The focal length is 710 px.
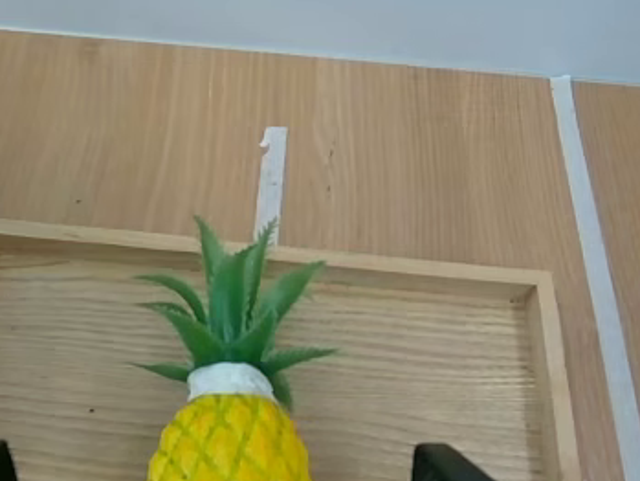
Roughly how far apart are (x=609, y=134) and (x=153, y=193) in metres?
0.253

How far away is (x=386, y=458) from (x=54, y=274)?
166mm

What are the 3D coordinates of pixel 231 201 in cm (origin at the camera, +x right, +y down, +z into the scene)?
(-4.4, -1.9, 35.7)

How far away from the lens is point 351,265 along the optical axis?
0.314 m

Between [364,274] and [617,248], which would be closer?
[364,274]

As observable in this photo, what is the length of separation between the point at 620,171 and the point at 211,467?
0.283 metres

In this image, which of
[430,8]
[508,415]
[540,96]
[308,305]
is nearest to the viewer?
[508,415]

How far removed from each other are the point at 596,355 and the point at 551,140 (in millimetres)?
130

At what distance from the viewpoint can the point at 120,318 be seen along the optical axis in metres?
0.305

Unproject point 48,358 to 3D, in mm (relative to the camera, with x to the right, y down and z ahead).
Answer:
(-114, 50, 291)

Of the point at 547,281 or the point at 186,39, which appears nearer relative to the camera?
the point at 547,281

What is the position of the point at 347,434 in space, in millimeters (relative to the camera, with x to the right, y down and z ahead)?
(11, 79, 286)

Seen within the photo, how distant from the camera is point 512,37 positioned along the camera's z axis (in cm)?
40.7

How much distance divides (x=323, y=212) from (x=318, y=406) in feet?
0.349

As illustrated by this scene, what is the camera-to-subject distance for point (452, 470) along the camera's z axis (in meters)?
0.101

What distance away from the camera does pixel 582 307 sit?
1.116 feet

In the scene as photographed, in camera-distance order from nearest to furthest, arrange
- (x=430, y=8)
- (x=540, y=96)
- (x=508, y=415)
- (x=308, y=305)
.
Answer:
(x=508, y=415) < (x=308, y=305) < (x=430, y=8) < (x=540, y=96)

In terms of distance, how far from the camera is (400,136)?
15.39 inches

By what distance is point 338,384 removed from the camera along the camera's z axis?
0.297 meters

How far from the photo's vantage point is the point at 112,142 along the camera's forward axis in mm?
371

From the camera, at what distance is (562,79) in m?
0.427

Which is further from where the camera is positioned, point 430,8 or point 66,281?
point 430,8

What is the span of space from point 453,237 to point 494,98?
103mm
